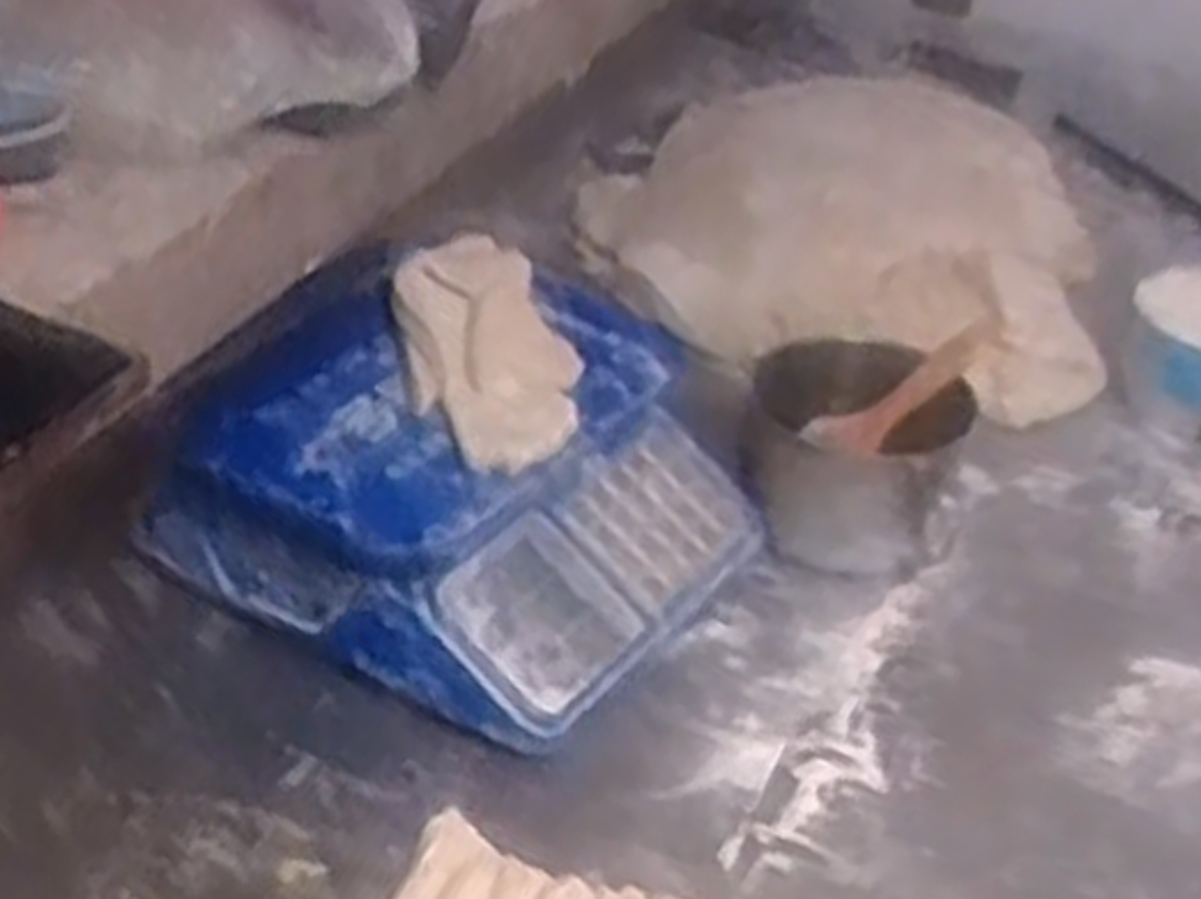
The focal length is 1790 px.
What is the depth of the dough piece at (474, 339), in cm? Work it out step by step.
Edge pixels: (483, 234), (483, 472)
Actual size ≈ 14.6 cm
Size in pixels = 472 - 234 = 238 px
Depth = focal length · actual size / size in pixels = 1790 · 14.6 / 238 = 109.8 cm
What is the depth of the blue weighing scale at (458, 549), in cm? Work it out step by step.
Edge pixels: (226, 370), (702, 614)
Actual size ≈ 32.7 cm
Size in pixels = √((702 - 226)² + (614 - 370)²) = 535 px
Depth = focal length · actual size / size in pixels = 1790 · 32.7 / 535 = 109.4 cm
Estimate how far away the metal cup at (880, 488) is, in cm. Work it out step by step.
Edge pixels: (859, 340), (859, 576)
Actual size ≈ 15.0 cm
Size in pixels = 576 - 340 = 236 px
Depth = focal length · actual size / size in pixels = 1790 · 15.0 / 236 = 113.8 cm
